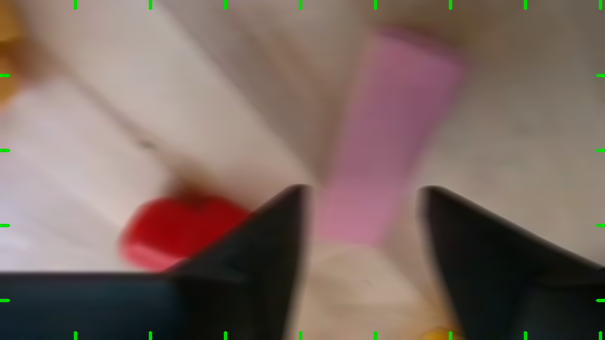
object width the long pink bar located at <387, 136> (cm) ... 2.6
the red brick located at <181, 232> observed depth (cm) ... 12.9
